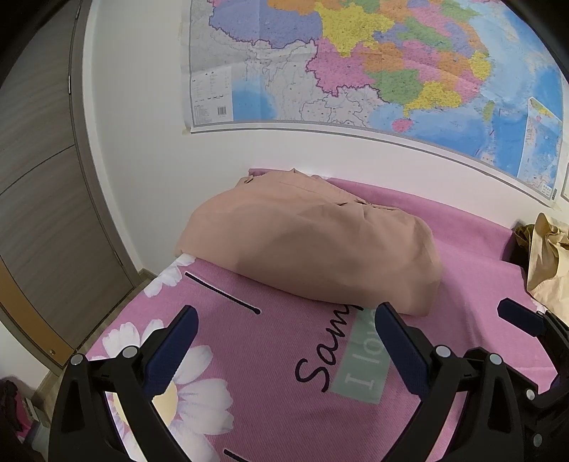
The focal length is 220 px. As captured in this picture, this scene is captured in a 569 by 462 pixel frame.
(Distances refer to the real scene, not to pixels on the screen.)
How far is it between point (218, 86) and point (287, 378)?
1.872 ft

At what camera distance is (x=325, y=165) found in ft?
1.399

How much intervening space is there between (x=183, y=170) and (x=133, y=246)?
0.790 meters

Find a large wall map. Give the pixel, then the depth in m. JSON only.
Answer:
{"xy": [356, 64], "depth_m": 0.281}

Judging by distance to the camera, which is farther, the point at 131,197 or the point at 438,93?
the point at 131,197

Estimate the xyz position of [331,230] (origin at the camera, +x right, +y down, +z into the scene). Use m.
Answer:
(0.056, -0.019, 0.269)

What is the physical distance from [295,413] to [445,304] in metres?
0.228

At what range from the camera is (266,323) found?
0.220 meters

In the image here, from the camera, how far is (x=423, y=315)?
7.81 inches

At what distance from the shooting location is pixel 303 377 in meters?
0.173

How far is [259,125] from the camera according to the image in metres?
0.429

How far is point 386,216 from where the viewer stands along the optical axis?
307 millimetres

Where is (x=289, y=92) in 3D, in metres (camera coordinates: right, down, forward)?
(0.006, -0.309, 0.361)

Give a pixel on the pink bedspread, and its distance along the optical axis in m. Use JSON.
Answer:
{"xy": [270, 355], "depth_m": 0.191}

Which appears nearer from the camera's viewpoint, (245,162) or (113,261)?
(245,162)

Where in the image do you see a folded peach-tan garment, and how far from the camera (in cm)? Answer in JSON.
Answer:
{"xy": [313, 242], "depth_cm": 25.9}

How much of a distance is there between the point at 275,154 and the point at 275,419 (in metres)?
0.470

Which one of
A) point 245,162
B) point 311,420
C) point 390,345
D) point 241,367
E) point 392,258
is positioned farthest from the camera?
point 245,162

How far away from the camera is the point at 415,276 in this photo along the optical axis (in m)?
0.210

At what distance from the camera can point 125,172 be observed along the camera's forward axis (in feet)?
2.386
